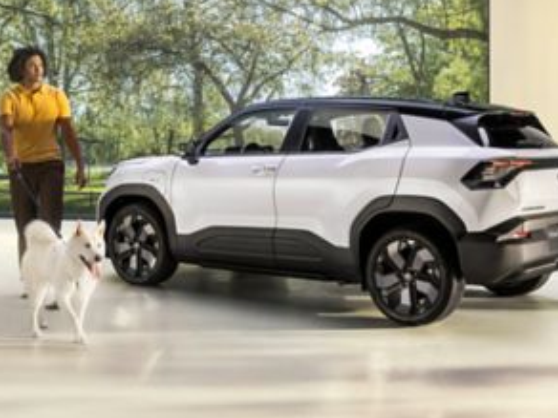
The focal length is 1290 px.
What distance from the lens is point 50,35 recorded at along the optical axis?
56.5ft

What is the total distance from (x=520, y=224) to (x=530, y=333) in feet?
2.17

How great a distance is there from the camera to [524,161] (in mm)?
7686

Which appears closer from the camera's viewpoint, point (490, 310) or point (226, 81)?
point (490, 310)

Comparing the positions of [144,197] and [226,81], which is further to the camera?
[226,81]

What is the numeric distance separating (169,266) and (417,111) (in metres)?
2.47

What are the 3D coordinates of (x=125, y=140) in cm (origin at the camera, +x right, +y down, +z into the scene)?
(-199, -89, 1677)

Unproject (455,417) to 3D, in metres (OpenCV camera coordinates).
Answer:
(0.75, 0.89, 5.52)

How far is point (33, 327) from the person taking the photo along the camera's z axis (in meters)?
7.65

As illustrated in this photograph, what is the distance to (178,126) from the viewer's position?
16540 mm

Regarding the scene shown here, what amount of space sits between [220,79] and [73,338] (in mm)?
9165

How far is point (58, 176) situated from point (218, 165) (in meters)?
1.10

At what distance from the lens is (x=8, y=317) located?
835cm

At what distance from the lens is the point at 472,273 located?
7707 millimetres

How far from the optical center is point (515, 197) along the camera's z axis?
764cm

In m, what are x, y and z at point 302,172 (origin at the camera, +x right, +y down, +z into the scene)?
(0.16, -0.24, 8.42)

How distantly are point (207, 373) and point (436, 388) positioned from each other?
1193 millimetres

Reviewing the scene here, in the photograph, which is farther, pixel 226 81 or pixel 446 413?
pixel 226 81

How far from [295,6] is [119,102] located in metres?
2.67

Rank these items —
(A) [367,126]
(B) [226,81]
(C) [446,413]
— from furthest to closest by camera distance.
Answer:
(B) [226,81], (A) [367,126], (C) [446,413]

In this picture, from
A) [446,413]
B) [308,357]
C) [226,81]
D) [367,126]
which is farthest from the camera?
[226,81]

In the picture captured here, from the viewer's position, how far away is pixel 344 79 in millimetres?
15668

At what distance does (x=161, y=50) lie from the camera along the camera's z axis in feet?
54.6
